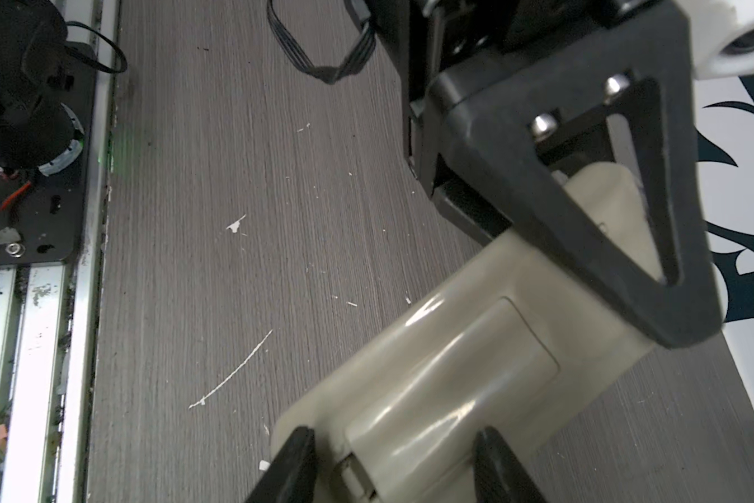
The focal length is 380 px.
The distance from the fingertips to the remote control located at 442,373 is 2 cm.
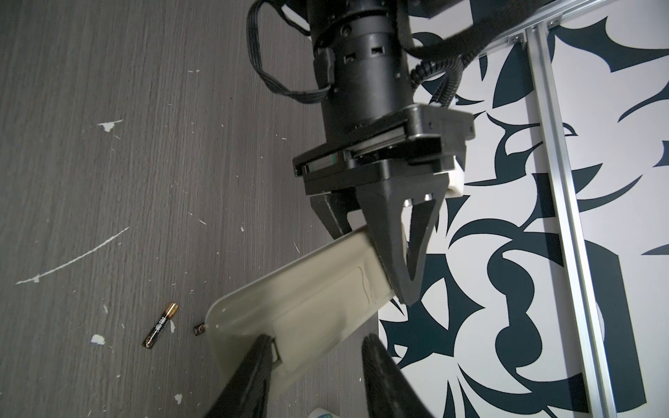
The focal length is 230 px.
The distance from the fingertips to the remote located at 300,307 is 2 cm.
